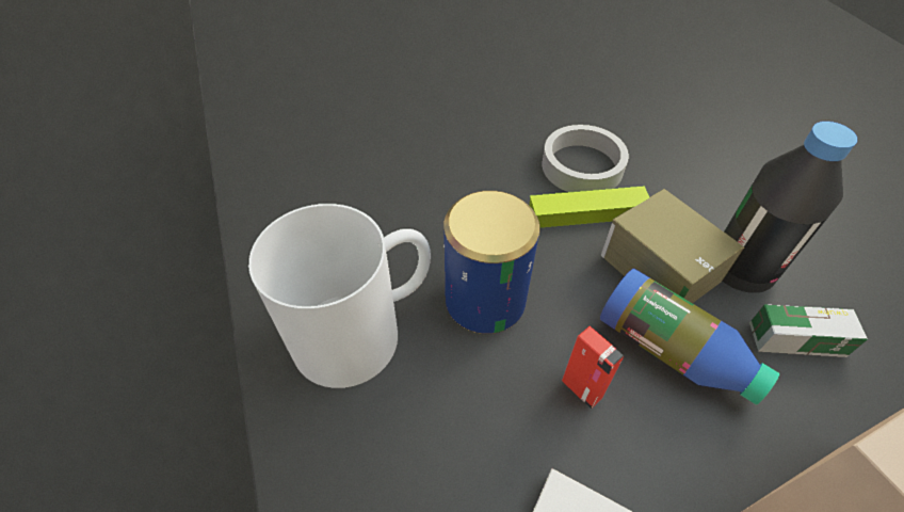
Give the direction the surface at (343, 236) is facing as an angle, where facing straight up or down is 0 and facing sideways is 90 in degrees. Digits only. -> 90
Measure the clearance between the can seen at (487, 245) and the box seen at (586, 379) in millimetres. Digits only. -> 63
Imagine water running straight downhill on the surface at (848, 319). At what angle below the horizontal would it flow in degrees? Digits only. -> 0
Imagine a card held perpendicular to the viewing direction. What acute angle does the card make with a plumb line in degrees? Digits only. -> 51
